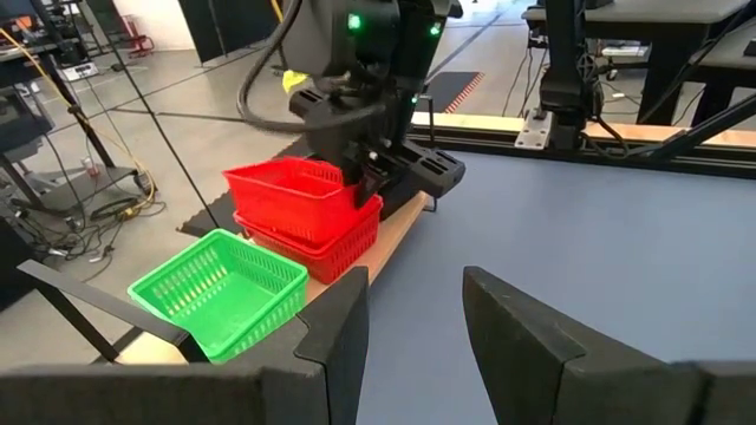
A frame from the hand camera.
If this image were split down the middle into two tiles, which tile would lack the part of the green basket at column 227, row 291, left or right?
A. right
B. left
A. right
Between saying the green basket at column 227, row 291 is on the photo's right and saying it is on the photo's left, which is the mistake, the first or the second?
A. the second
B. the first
B. the first
